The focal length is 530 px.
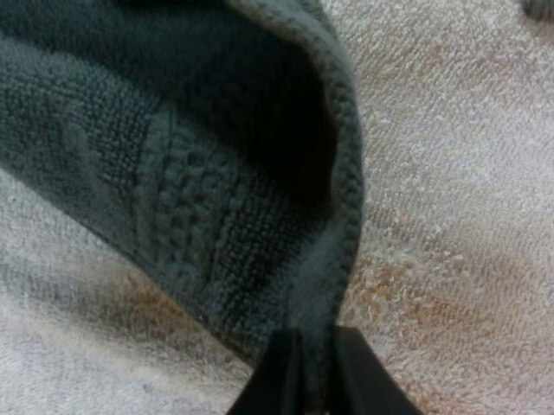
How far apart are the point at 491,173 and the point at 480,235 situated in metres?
0.03

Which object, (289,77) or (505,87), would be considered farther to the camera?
(505,87)

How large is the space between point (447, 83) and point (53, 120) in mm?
144

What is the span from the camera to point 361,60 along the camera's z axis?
0.669 ft

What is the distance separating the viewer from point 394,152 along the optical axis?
0.686 ft

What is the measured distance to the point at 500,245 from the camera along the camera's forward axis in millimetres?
219

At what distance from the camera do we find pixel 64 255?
0.652 feet

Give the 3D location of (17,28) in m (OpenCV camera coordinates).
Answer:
(-0.085, -0.060, 0.170)

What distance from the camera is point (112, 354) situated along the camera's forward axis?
0.20m

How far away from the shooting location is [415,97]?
20.8 centimetres

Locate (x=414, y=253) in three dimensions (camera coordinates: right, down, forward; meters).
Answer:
(0.053, 0.015, 0.215)

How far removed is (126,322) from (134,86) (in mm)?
90

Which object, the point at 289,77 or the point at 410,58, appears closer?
the point at 289,77

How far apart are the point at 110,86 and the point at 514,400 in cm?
20.4

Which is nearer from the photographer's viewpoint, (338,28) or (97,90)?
(97,90)

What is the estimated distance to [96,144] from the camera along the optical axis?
16.2cm

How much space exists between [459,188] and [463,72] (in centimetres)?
4.6

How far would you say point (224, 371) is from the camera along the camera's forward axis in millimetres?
211

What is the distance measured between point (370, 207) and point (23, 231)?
13.2cm

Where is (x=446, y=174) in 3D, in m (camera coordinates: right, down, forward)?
(0.065, -0.017, 0.213)

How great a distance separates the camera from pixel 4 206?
19.4 cm
